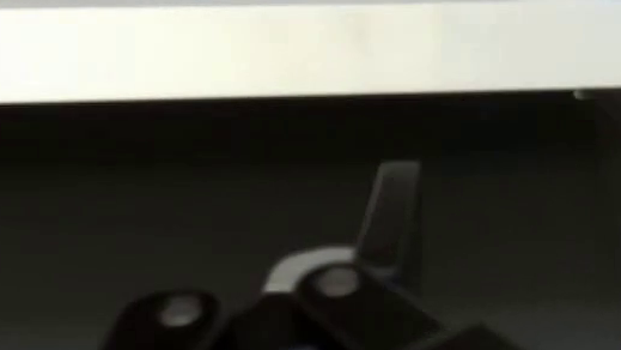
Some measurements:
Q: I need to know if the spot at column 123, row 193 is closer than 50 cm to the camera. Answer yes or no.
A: yes
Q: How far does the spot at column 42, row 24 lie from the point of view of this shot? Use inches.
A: 7.4 in
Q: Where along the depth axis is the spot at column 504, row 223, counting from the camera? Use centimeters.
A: 29.4 cm
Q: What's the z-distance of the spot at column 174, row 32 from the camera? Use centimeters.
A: 18.7 cm
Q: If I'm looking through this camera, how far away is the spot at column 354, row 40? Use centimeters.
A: 18.3 cm
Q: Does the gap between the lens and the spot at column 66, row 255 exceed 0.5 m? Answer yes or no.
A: no
